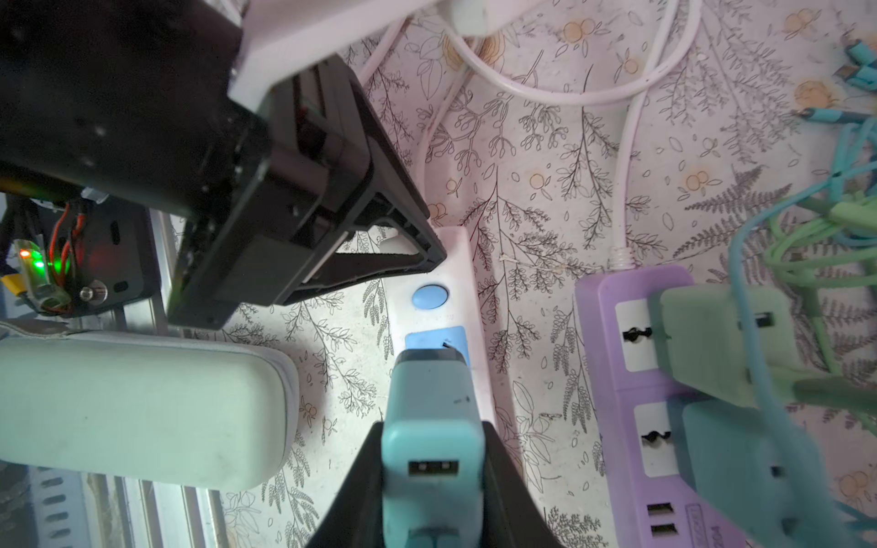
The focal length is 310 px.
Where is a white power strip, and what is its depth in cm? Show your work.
Pixel: (421, 328)
Edge pixels: (392, 338), (481, 324)
Span in the image = √((481 - 392)² + (338 - 324)²) = 90 px
Physical span ≈ 5.0 cm
Depth = focal length × physical span / span in the image = 310 × 5.0 / 90 = 17.2 cm
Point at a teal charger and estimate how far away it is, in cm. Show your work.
Pixel: (434, 430)
Edge pixels: (381, 447), (484, 447)
Span in the image = 484 - 381 = 103 px
Physical span ≈ 2.5 cm
Depth = focal length × physical span / span in the image = 310 × 2.5 / 103 = 7.5 cm
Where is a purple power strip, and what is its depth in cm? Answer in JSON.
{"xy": [626, 389], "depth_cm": 15.8}
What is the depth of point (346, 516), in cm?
6.1
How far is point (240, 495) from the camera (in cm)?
20.5
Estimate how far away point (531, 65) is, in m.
0.20
